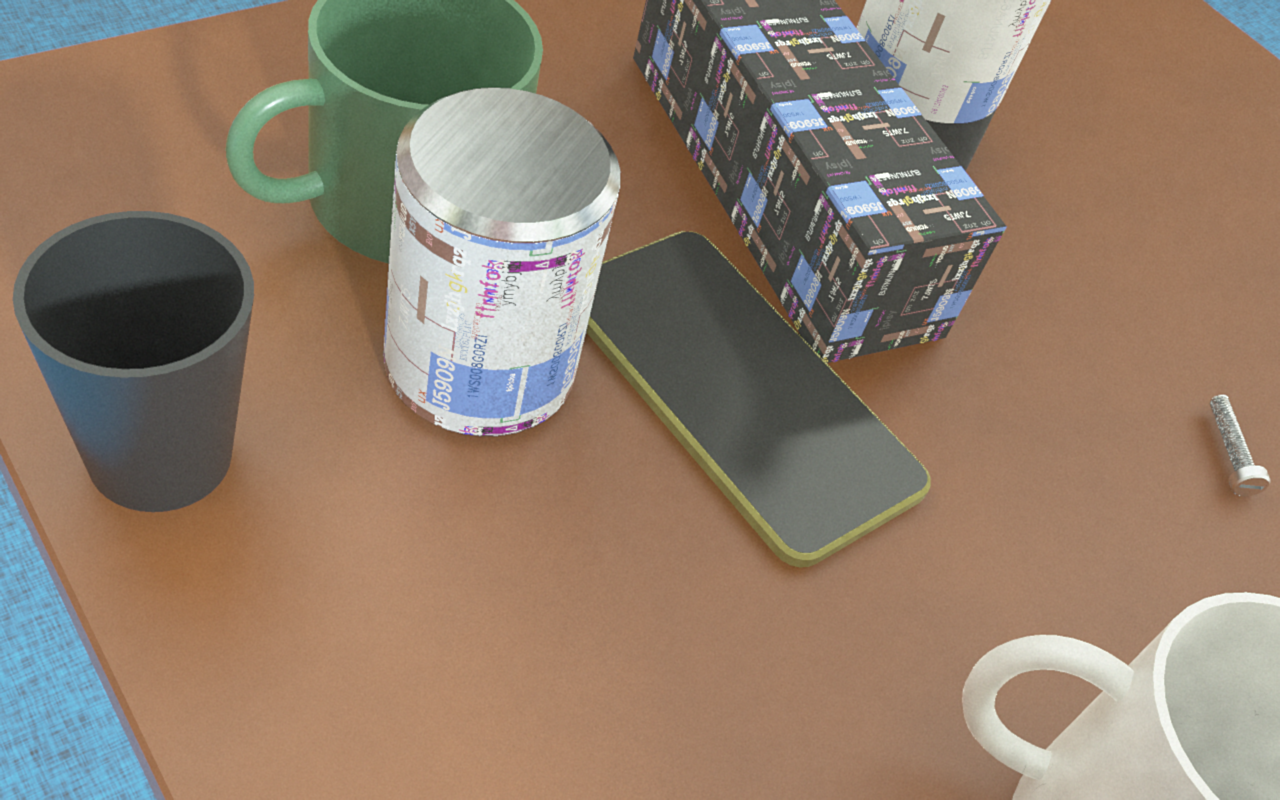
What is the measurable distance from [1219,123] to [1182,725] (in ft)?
1.330

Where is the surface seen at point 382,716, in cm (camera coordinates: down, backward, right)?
(10.1, -42.5, -8.2)

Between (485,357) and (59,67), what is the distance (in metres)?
0.269

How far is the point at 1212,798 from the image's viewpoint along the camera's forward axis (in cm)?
34.7

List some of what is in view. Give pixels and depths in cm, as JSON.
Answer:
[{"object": "phone", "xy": [751, 399], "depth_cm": 52.7}, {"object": "box", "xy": [821, 168], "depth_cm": 53.0}]

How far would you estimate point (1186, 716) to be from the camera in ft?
1.456

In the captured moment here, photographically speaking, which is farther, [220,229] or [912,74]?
[912,74]

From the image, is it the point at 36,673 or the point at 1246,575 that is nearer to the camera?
the point at 1246,575

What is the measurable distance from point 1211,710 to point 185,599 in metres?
0.337

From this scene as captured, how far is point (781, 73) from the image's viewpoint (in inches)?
22.23

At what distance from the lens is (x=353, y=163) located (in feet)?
1.685

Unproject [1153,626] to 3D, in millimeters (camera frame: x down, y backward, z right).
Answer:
(86, -505, 194)

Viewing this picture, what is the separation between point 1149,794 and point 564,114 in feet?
0.913

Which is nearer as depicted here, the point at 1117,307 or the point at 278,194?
the point at 278,194

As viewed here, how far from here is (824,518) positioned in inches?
19.57

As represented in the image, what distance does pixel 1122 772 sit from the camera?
37.6 cm

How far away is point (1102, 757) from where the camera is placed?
38.7cm

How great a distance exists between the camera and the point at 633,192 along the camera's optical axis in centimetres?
60.3
